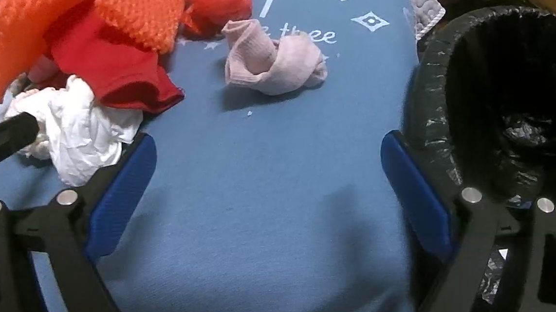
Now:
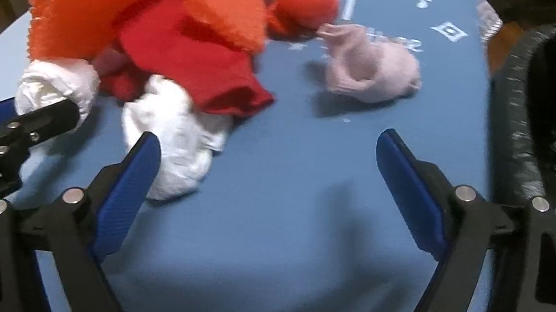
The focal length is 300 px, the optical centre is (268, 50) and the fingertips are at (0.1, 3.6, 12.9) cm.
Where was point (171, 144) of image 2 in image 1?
[77, 135]
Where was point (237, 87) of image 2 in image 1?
[134, 82]
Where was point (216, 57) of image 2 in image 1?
[126, 57]
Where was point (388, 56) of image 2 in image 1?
[286, 48]
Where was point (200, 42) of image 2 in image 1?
[114, 44]
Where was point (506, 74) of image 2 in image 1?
[427, 59]
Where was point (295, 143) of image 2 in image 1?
[198, 135]
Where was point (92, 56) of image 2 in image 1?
[29, 67]
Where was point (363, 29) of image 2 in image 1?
[257, 23]
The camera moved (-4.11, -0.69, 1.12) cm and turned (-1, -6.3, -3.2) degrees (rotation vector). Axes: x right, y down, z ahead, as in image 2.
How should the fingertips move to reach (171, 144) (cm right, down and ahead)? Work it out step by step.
Match in image 1: (77, 135)
Lens distortion: too large to triangulate
Estimated depth ≈ 12.6 cm
Right of the camera ≈ -4.4 cm
Down from the camera ≈ 4.3 cm
From the fingertips = (right, down, depth) - fingertips = (-4.4, 4.3, 12.6) - (0.1, 3.6, 12.9) = (-4.5, 0.7, -0.3) cm
Between the fingers? maybe
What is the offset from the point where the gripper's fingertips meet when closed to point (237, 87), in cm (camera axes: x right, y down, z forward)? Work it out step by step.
Match in image 1: (134, 82)
Lens distortion: too large to triangulate
Estimated depth ≈ 14.9 cm
Right of the camera = (x - centre x) × depth / focal length = (237 - 268) × 14.9 / 300 = -1.5 cm
Down from the camera = (y - centre y) × depth / focal length = (87 - 50) × 14.9 / 300 = 1.8 cm
From the fingertips = (right, down, depth) - fingertips = (-1.5, 1.8, 14.9) - (0.1, 3.6, 12.9) = (-1.6, -1.8, 2.0) cm
Between the fingers? no
